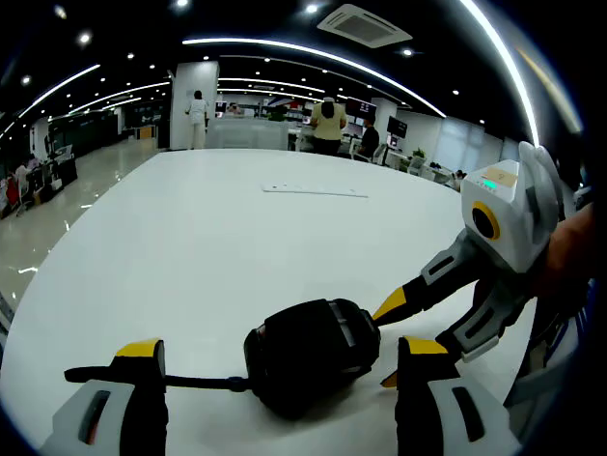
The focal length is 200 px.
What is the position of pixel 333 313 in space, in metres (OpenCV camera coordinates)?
(0.015, 0.042, 0.094)

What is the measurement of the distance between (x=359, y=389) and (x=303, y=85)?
7197 mm

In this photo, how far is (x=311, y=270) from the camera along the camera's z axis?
0.25 metres

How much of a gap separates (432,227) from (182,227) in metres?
0.56

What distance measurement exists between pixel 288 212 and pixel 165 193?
0.29 metres

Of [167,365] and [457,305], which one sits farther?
[457,305]

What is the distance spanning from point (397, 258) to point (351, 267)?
0.308 feet

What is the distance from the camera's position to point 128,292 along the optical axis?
0.528 feet

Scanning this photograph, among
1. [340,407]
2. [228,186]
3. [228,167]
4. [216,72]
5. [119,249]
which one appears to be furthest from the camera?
[216,72]

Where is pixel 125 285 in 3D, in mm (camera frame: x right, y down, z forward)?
(-209, 64, 167)

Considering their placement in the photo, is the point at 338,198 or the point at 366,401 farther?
the point at 338,198

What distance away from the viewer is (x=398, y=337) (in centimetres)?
17.7

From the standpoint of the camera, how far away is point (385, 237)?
36.2cm

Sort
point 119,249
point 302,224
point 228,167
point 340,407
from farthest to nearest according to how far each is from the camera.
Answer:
point 228,167 > point 302,224 > point 119,249 > point 340,407

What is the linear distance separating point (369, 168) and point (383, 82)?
549.9cm

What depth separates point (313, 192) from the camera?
19.63 inches

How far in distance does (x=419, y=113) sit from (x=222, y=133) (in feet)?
23.18

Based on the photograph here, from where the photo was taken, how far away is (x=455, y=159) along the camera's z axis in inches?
175.71

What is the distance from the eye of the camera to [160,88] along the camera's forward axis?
3684 mm

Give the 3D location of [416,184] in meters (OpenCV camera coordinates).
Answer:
(0.576, -0.230, 0.916)

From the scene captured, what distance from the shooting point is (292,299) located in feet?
0.68

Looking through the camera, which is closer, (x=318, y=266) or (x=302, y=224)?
(x=318, y=266)

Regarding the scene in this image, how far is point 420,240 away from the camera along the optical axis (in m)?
0.38
